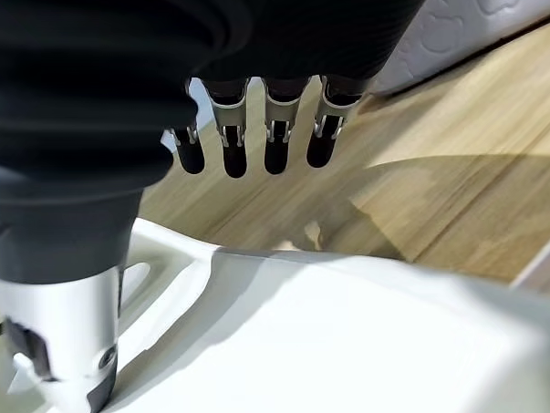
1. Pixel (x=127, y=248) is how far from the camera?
Pixel (x=127, y=248) is at a depth of 6.5 cm.
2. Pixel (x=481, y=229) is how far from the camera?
Pixel (x=481, y=229) is at a depth of 10.6 cm.
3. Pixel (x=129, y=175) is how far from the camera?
Pixel (x=129, y=175) is at a depth of 5.4 cm.
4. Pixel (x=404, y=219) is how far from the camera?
Pixel (x=404, y=219) is at a depth of 13.0 cm.
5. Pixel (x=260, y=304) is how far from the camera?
Pixel (x=260, y=304) is at a depth of 10.5 cm.
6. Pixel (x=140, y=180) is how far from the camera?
Pixel (x=140, y=180) is at a depth of 5.6 cm.
